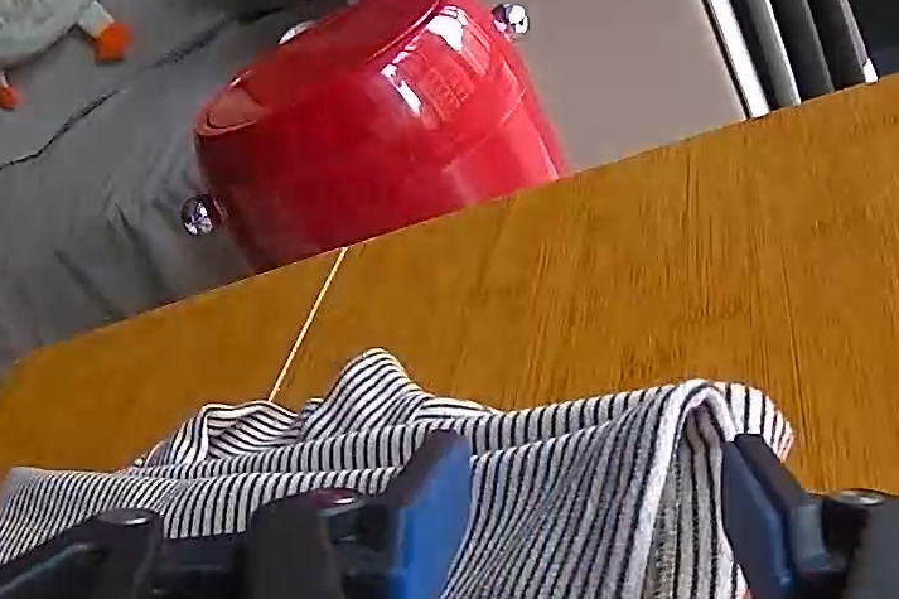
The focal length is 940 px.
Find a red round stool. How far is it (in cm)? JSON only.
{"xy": [392, 115], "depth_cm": 61.5}
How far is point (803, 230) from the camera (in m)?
0.308
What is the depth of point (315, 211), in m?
0.626
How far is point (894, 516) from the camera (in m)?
0.091
